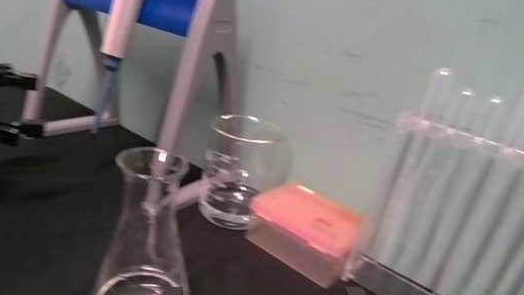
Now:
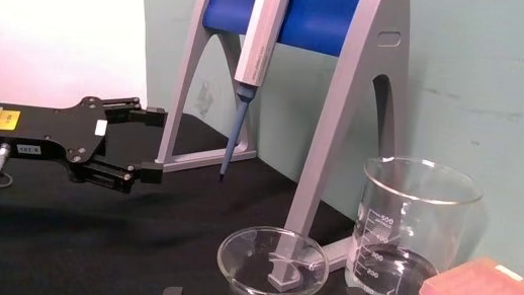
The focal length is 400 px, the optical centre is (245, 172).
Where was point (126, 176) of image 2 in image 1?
[13, 130]
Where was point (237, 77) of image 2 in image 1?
[102, 49]
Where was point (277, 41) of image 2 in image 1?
[137, 20]
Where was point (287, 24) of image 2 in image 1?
[145, 8]
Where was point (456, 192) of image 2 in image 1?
[273, 137]
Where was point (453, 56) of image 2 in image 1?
[268, 41]
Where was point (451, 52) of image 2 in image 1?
[267, 38]
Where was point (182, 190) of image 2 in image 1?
[51, 153]
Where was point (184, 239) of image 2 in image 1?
[62, 191]
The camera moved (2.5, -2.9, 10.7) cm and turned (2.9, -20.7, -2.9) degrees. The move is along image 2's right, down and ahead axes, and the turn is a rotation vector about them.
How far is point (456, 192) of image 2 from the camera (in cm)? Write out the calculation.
In image 1: (273, 137)
Lens distortion: small
Without the rotation = (273, 137) rotated by (-2.9, 20.7, 2.9) degrees = (430, 161)
Shift in y = 161 - 192 = -31 px
Pixels from centre = 161 - 172 = -11 px
Depth = (focal length * move down - pixels from centre * move ahead) / shift = (400 * (-2.9) - (-11) * 10.7) / (-31) = (-1160 - (-117.7)) / (-31) = -1042.3 / (-31) = 33.6 cm
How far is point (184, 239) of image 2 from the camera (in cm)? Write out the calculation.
In image 1: (62, 191)
Lens distortion: small
Without the rotation = (62, 191) rotated by (-2.9, 20.7, 2.9) degrees = (216, 204)
Shift in y = 204 - 239 = -35 px
Pixels from centre = 204 - 172 = 32 px
Depth = (focal length * move down - pixels from centre * move ahead) / shift = (400 * (-2.9) - 32 * 10.7) / (-35) = (-1160 - 342.4) / (-35) = -1502.4 / (-35) = 42.9 cm
